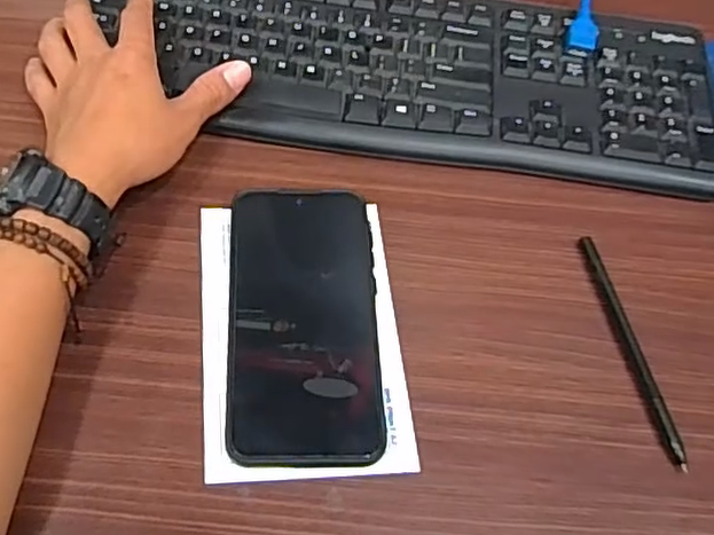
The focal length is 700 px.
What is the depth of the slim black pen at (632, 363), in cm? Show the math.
Opposite edges: (580, 238), (683, 471)
True size across the view ≈ 14.1 cm
Apparent size = √((683 - 580)² + (471 - 238)²) = 255 px
Depth = focal length · true size / apparent size = 700 · 14.1 / 255 = 38.7 cm
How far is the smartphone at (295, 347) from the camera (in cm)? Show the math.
Opposite edges: (306, 192), (306, 469)
True size across the view ≈ 15.1 cm
Apparent size = 469 - 192 = 277 px
Depth = focal length · true size / apparent size = 700 · 15.1 / 277 = 38.2 cm
